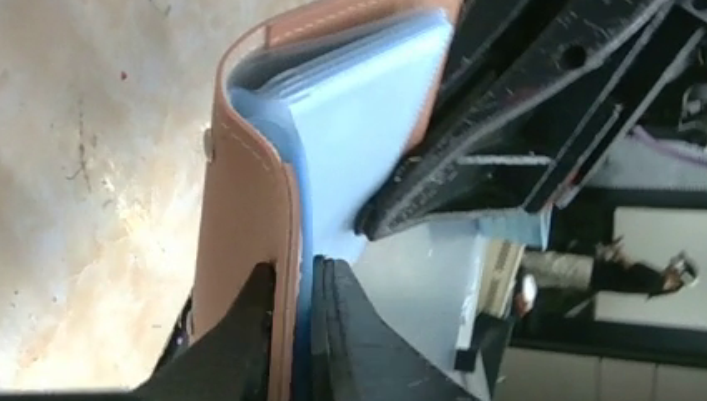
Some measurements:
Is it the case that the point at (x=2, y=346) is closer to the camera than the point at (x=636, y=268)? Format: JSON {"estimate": true}
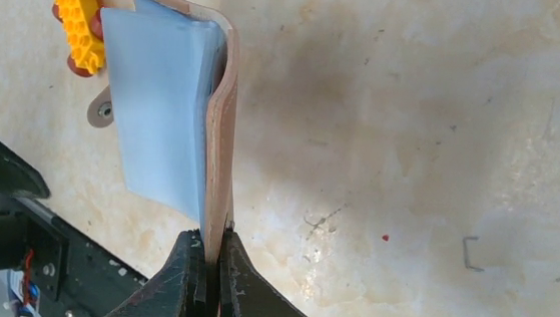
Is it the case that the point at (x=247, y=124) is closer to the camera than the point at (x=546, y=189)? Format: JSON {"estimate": false}
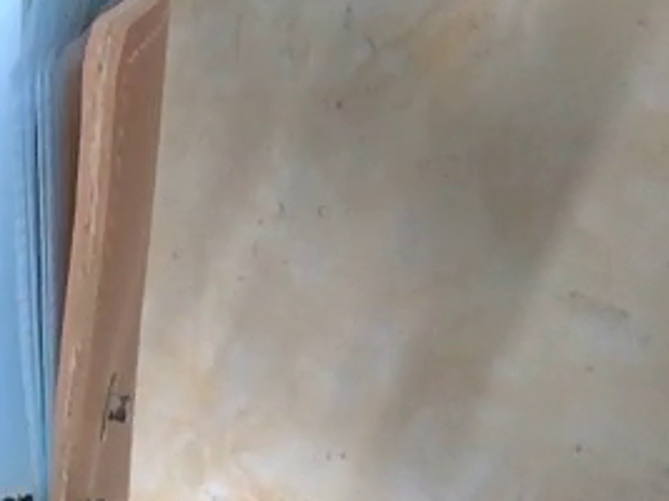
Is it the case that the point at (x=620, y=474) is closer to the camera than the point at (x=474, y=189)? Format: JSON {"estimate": true}
